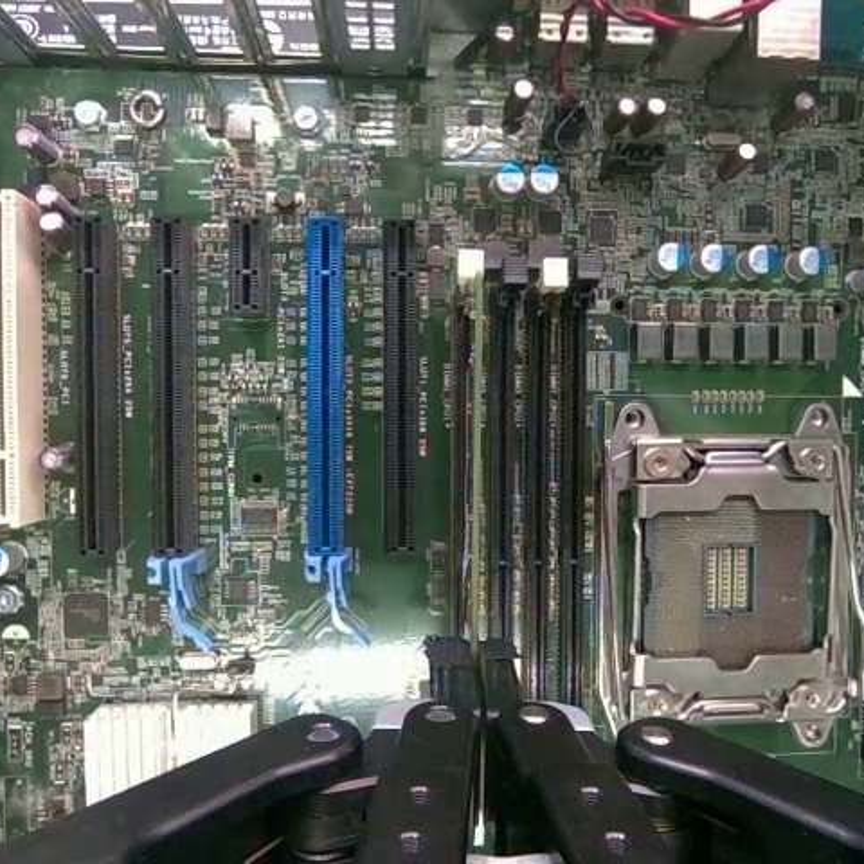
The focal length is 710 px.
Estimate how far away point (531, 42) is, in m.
0.192
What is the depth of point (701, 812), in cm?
9.3
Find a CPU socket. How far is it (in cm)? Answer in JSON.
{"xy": [729, 607], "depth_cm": 20.6}
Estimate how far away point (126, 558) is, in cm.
19.5
